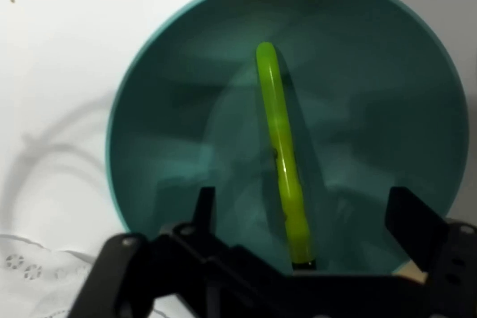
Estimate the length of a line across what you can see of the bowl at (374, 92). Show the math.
Real size ≈ 16.3 cm
Edge pixels: (108, 134), (467, 137)
Size in the image = √((467 - 108)² + (137 - 134)²) = 359 px
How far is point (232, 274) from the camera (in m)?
0.087
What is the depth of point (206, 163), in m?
0.215
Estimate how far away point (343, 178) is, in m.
0.225
